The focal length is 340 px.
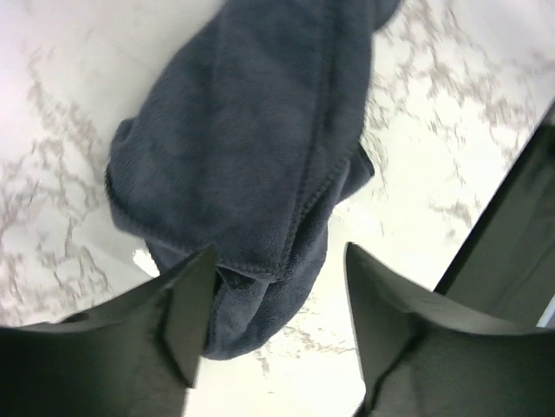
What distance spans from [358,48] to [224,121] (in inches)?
3.39

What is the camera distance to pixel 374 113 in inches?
10.87

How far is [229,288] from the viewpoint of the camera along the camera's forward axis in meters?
0.22

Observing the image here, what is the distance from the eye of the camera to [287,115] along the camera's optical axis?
0.651 feet

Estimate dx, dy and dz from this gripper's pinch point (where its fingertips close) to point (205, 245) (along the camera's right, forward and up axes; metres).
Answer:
(-0.044, 0.050, -0.002)

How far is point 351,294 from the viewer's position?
13.0 cm

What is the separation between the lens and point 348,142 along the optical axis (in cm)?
20.3

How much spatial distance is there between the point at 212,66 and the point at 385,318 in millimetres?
187

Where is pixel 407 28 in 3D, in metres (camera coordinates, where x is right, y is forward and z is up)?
(0.103, 0.278, 0.150)

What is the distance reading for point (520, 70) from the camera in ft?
1.02

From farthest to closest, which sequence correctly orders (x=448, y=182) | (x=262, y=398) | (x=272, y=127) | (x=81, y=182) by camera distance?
(x=448, y=182) > (x=262, y=398) > (x=81, y=182) > (x=272, y=127)

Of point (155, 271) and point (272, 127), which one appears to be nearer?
point (272, 127)

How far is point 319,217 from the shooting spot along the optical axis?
21.9cm

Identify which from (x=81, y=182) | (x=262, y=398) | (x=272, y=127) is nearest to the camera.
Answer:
(x=272, y=127)

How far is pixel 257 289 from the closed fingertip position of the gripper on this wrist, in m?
0.08

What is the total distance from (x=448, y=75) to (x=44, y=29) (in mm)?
305

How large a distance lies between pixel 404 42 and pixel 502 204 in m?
0.18

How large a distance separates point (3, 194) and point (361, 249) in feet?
0.73

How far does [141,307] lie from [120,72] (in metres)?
0.20

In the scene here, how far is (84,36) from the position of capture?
217 millimetres

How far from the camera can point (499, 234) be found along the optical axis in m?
0.32

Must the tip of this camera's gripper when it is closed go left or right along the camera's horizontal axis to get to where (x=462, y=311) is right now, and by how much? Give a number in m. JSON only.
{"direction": "right", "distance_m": 0.044}

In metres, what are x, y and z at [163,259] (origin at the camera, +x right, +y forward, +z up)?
(-0.081, 0.231, -0.034)

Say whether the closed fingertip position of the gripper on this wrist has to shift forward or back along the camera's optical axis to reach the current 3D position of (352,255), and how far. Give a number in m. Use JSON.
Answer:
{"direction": "back", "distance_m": 0.019}

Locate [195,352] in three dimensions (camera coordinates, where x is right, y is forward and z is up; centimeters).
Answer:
(-2.8, 11.1, -4.7)

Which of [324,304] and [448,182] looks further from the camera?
[448,182]

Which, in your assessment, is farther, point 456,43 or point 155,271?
point 456,43
